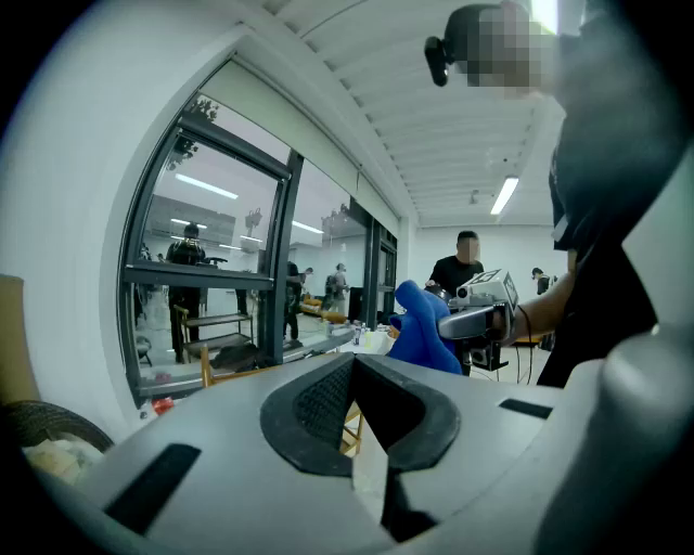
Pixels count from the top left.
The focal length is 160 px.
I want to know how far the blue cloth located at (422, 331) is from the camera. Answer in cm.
16.8 cm from the camera.
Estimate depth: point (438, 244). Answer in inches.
Looks like 137.2 in.
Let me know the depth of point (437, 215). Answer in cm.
About 347.2 cm from the camera.
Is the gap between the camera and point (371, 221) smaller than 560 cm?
Yes
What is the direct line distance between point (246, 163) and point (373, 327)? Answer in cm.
Looks like 245.3 cm.
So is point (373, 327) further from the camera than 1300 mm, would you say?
Yes
